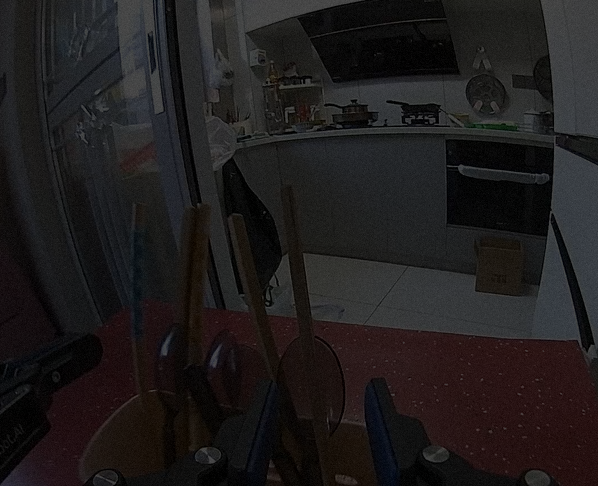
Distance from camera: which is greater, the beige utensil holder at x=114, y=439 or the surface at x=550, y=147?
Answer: surface at x=550, y=147
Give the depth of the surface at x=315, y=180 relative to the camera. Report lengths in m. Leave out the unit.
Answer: 2.050
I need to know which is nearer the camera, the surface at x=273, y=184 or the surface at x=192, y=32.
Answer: surface at x=192, y=32
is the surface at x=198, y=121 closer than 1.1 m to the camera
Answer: Yes.
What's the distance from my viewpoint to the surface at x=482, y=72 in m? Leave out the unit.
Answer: 1.705
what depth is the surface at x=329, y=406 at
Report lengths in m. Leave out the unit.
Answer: 0.142
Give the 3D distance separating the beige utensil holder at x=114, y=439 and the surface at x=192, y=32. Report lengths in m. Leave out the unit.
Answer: 0.575
